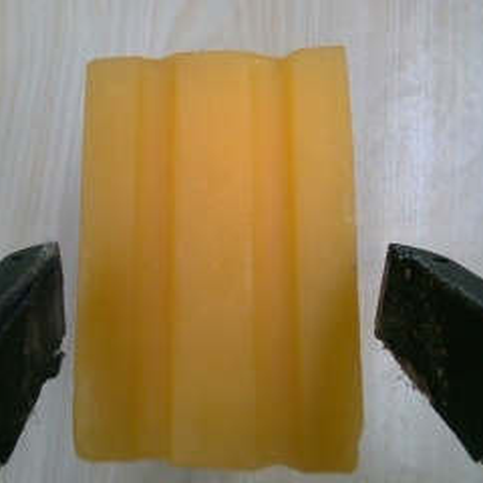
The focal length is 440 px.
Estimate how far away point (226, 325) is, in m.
0.107
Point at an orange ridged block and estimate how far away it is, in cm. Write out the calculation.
Location: (216, 379)
Edge pixels: (81, 259), (355, 259)
Span in pixels = 355 - 81 = 274 px
Real span ≈ 6.9 cm
Distance from the camera = focal length × real span / span in pixels = 440 × 6.9 / 274 = 11.1 cm
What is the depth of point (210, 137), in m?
0.114
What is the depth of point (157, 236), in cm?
11.3
